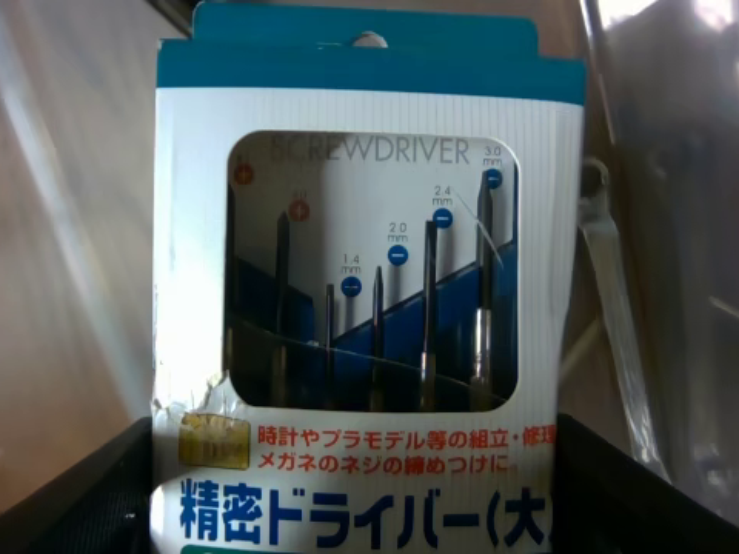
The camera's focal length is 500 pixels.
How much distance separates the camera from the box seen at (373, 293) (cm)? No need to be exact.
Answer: About 9 centimetres from the camera.
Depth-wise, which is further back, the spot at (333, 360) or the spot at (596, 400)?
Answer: That's the spot at (596, 400).
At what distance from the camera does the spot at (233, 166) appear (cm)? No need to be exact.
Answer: Roughly 8 centimetres from the viewpoint.
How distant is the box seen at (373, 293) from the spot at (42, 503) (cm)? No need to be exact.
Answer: I'd say 6 centimetres.
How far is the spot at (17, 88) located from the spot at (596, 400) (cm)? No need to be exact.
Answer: roughly 31 centimetres
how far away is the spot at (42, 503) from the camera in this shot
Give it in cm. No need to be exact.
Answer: Approximately 6 centimetres.
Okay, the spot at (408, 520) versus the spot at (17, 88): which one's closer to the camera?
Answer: The closer one is the spot at (408, 520).
